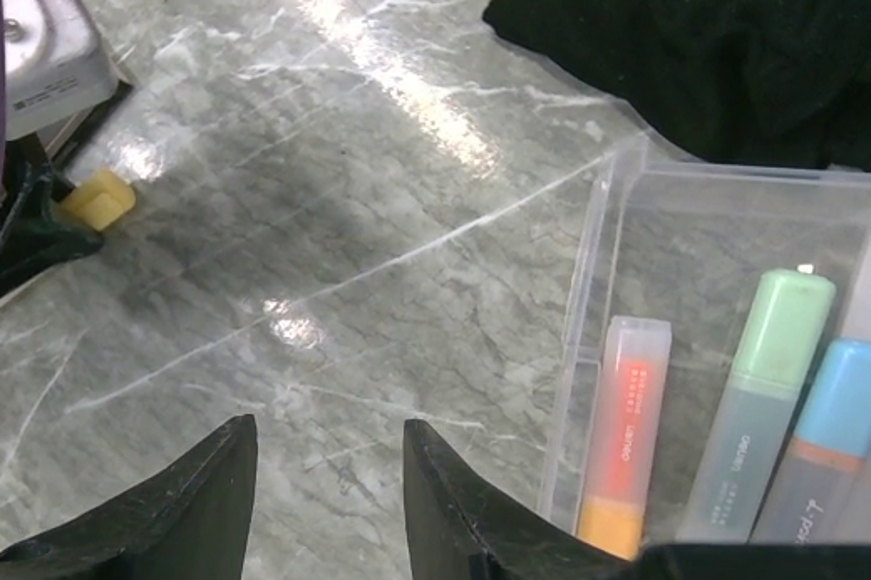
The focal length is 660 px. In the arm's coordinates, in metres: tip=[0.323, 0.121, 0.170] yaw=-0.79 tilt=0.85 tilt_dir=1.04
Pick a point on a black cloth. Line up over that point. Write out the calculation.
Black cloth: pixel (741, 52)
Going straight down, the gripper lands at: (441, 370)
Error right in the picture ≈ 0.109 m
Error up in the picture ≈ 0.114 m
Picture right, in the arm's axes = (cos(yaw), sin(yaw)) = (cos(-0.79), sin(-0.79)) = (0.704, -0.710)
Picture up, in the arm's axes = (-sin(yaw), cos(yaw)) = (0.710, 0.704)
Move = error right × picture right + error up × picture up = 0.109 × (0.704, -0.710) + 0.114 × (0.710, 0.704) = (0.158, 0.003) m
New position = tip + move = (0.323, 0.121) + (0.158, 0.003) = (0.481, 0.124) m
Length of the move = √(0.158² + 0.003²) = 0.158 m
Lined up before the move (within 0.02 m)? 0.158 ≥ 0.02, so no
